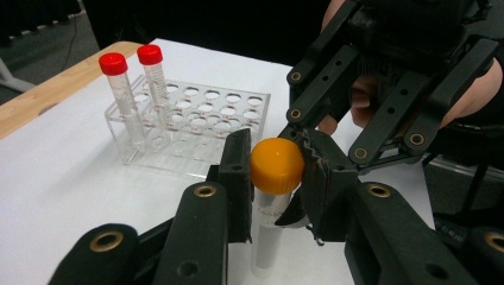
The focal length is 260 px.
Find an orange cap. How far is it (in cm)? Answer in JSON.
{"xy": [277, 163], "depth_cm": 8.7}
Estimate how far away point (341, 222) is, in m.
0.077
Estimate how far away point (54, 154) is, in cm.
30.0
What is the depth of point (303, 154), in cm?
9.1
